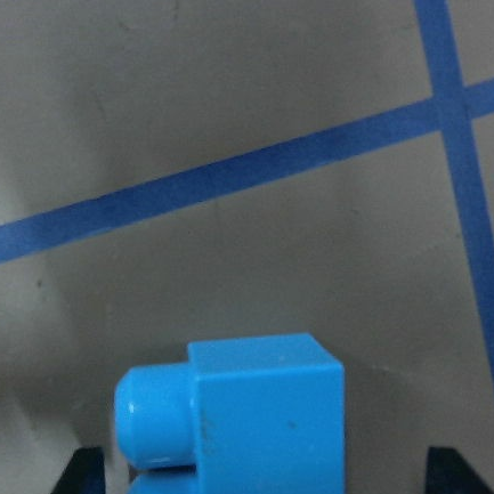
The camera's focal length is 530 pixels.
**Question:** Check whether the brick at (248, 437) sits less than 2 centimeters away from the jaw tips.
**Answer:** No.

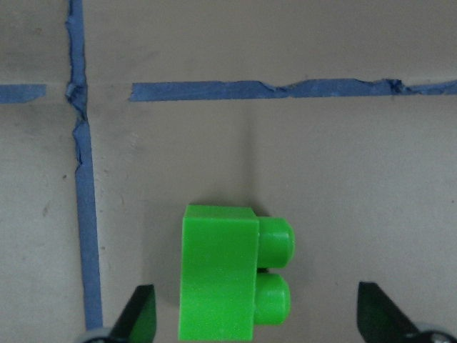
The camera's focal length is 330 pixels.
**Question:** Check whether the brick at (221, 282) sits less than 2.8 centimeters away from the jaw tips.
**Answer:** Yes.

